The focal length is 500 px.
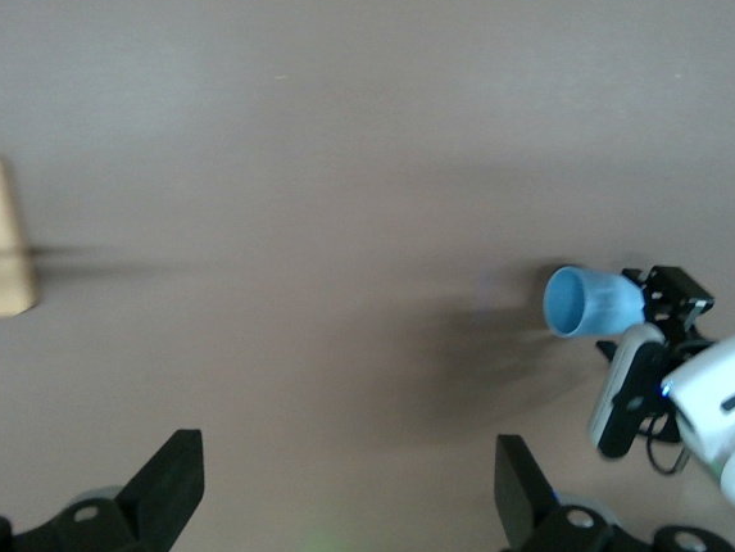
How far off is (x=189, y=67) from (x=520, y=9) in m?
0.337

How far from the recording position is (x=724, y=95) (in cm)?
55.2

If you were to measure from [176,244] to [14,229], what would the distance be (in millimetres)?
152

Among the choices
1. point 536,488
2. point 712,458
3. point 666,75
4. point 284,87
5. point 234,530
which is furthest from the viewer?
point 234,530

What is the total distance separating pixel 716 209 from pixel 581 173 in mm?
189

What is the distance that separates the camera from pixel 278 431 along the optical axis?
23.78 inches

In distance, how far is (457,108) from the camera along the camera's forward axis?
521 mm

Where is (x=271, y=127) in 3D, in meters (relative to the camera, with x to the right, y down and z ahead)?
(-0.097, -0.150, 0.505)

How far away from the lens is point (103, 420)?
1.881ft

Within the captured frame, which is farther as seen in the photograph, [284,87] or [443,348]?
[443,348]

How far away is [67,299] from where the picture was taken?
530 millimetres

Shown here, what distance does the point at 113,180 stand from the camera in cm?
50.2

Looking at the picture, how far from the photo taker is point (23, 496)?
588mm

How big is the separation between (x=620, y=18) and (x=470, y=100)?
0.598ft

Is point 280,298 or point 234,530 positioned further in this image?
point 234,530

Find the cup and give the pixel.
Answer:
(591,302)

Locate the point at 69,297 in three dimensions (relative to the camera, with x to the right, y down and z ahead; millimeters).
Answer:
(-314, 22, 529)

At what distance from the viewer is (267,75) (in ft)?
1.611
